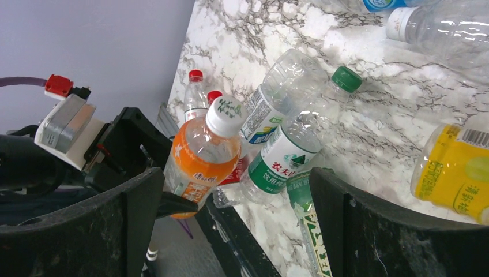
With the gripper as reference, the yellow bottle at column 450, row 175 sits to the right.
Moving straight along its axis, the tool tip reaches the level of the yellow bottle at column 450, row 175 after 0.4 inches.
